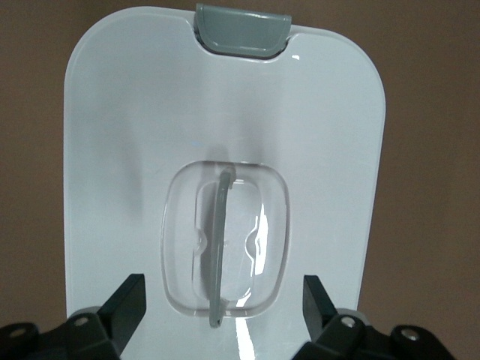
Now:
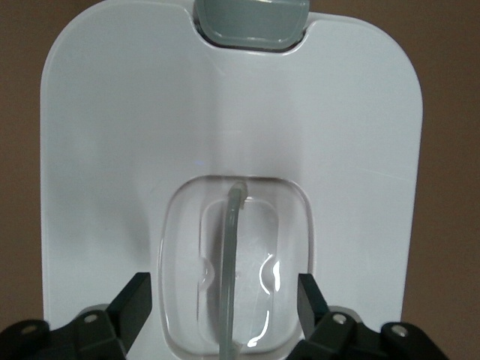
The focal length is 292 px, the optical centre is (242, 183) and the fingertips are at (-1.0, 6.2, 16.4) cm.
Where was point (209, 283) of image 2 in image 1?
[203, 250]
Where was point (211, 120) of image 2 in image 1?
[207, 114]
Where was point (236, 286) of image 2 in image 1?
[225, 253]
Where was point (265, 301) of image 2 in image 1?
[249, 266]
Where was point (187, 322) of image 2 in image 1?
[184, 282]
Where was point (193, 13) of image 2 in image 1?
[194, 25]
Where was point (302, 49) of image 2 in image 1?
[285, 57]
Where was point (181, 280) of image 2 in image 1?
[179, 247]
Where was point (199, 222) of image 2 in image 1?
[196, 199]
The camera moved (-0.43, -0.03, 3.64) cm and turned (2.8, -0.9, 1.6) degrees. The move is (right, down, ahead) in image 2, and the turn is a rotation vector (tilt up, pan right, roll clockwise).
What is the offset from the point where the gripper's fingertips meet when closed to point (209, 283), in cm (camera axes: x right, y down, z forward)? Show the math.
In image 1: (203, 250)
Lens distortion: small
Without the rotation = (203, 250) rotated by (-2.8, 0.9, -1.6) degrees = (209, 266)
Disparity in y = 266 - 283 = -17 px
Pixels from centre = 266 - 183 = 83 px
Depth = (focal length * move down - pixels from centre * move ahead) / disparity = (292 * (-0.03) - 83 * 3.64) / (-17) = (-8.76 - 302.12) / (-17) = -310.88 / (-17) = 18.3 cm
Right of the camera = (x - centre x) * depth / focal length = (209 - 242) * 18.3 / 292 = -2.1 cm
Down from the camera = (y - centre y) * depth / focal length = (283 - 183) * 18.3 / 292 = 6.3 cm
Offset = (right, down, depth) - fingertips = (-2.1, 6.3, 18.3) - (-1.0, 6.2, 16.4) = (-1.1, 0.1, 1.9) cm
Between the fingers? no
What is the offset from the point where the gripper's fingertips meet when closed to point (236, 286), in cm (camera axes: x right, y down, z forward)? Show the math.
In image 1: (225, 253)
Lens distortion: small
Without the rotation = (225, 253) rotated by (-2.8, 0.9, -1.6) degrees = (232, 269)
Disparity in y = 269 - 286 = -17 px
Pixels from centre = 269 - 183 = 86 px
Depth = (focal length * move down - pixels from centre * move ahead) / disparity = (292 * (-0.03) - 86 * 3.64) / (-17) = (-8.76 - 313.04) / (-17) = -321.8 / (-17) = 18.9 cm
Right of the camera = (x - centre x) * depth / focal length = (236 - 242) * 18.9 / 292 = -0.4 cm
Down from the camera = (y - centre y) * depth / focal length = (286 - 183) * 18.9 / 292 = 6.7 cm
Offset = (right, down, depth) - fingertips = (-0.4, 6.7, 18.9) - (-1.0, 6.2, 16.4) = (0.6, 0.5, 2.5) cm
Between the fingers? no
